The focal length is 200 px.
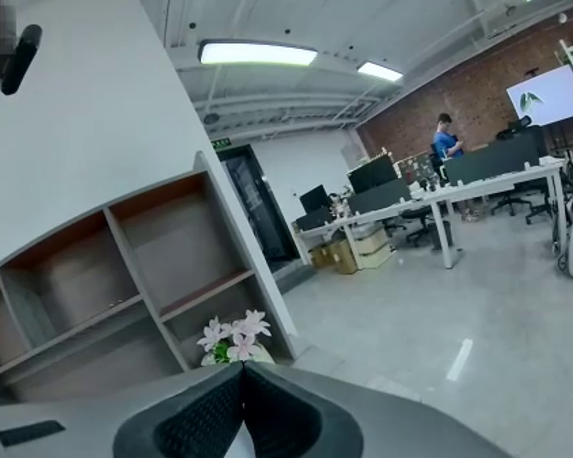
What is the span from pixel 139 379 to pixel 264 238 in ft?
12.614

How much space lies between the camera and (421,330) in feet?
4.216

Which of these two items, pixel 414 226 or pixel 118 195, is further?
pixel 414 226

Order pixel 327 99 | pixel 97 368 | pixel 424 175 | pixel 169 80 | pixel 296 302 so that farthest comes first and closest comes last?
1. pixel 327 99
2. pixel 296 302
3. pixel 424 175
4. pixel 169 80
5. pixel 97 368

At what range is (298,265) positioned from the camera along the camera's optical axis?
12.781 ft

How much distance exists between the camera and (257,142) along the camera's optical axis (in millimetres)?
3876

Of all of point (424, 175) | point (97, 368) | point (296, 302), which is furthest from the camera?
point (296, 302)

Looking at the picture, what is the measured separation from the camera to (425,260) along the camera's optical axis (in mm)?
2342

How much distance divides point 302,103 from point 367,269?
9.184 ft

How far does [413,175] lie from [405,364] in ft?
6.054

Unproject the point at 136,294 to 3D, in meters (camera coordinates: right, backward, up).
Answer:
(-0.392, -0.428, -0.163)

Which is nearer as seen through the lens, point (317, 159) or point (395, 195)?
point (395, 195)

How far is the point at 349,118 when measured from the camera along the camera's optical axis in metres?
4.787

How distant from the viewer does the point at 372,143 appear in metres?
5.030

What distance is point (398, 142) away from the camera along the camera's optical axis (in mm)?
4533

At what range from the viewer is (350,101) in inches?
155.14

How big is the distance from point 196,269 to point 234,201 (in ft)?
0.800

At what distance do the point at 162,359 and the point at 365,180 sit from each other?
8.530 ft

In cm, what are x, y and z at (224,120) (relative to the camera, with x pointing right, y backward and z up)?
(-90.6, -299.7, 173.1)

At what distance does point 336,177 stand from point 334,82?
1978 millimetres

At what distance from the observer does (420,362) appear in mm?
1024

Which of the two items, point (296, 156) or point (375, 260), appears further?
point (296, 156)

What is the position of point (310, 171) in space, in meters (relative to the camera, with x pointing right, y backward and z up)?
(0.506, -4.341, 1.193)
